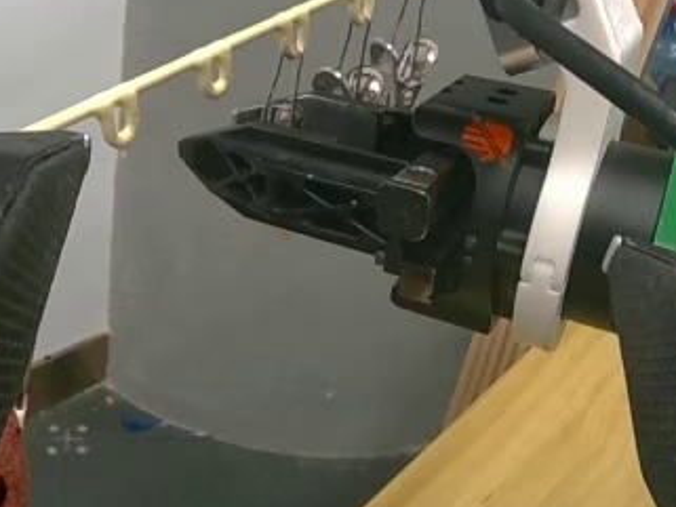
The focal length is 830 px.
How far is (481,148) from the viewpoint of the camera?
202 millimetres

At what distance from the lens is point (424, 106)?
0.674 feet

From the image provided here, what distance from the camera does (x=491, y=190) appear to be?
8.03 inches

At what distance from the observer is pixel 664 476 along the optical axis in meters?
0.094
